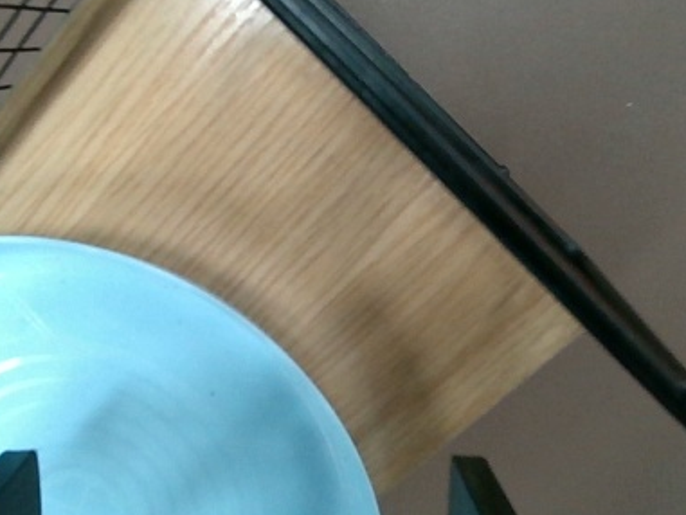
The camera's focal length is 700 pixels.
What is the depth value of the spot at pixel (161, 344)? Tell me briefly. 18.6 centimeters.
I'd like the distance from the camera to the spot at pixel (620, 276). Tell me briefly. Looks like 34.7 centimeters.
I want to know how far the spot at pixel (562, 74) is from the camera. Answer in a sentence. I'd say 32.0 centimeters.
depth of the spot at pixel (153, 472)
Tell me briefly. Close to 19.9 centimeters.
Given the spot at pixel (400, 225) and the spot at pixel (555, 290), return the one closer to the camera. Answer in a sentence. The spot at pixel (555, 290) is closest.
Looking at this photo, what's the depth of the spot at pixel (478, 197)? Tell me briefly. 13.2 centimeters, roughly.
